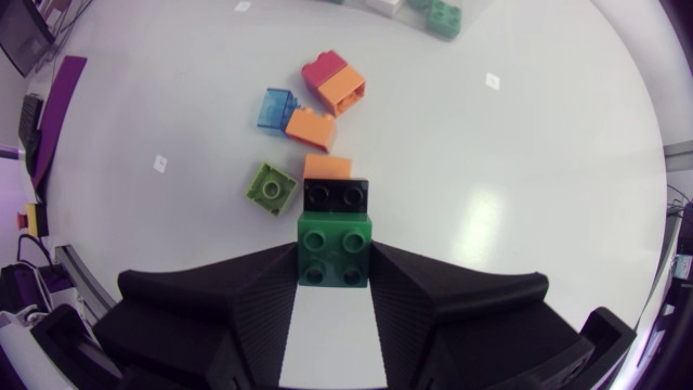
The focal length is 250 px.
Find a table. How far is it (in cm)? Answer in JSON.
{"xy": [520, 161], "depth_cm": 18.7}
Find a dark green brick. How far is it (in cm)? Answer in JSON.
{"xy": [336, 252], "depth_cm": 9.4}
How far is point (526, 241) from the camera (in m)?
0.182
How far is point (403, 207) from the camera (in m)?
0.191
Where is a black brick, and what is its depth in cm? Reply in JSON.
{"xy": [336, 196], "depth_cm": 10.8}
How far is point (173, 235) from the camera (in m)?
0.202
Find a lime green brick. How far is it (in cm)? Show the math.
Position in the image: (271, 185)
Edges: (261, 206), (284, 172)
Size in the image = √((284 − 261)² + (206 − 172)²) = 41 px
Actual size ≈ 3.2 cm
Depth = focal length × actual size / size in the image = 250 × 3.2 / 41 = 19.5 cm
